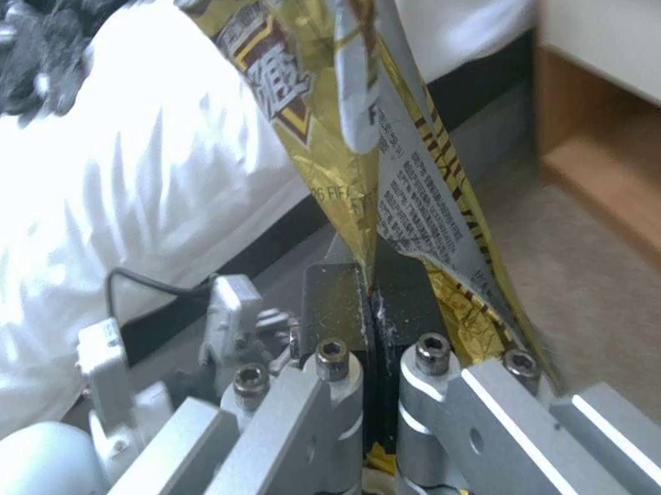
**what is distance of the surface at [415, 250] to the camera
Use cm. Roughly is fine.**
13 centimetres

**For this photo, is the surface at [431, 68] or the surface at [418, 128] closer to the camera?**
The surface at [418, 128]

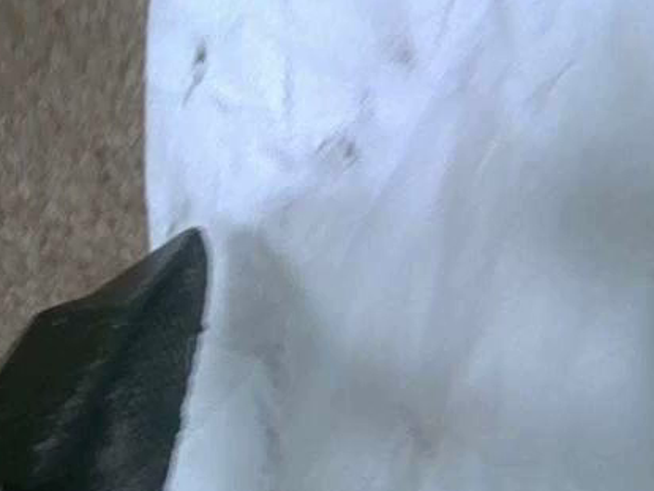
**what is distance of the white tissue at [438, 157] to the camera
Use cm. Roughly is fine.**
14 centimetres

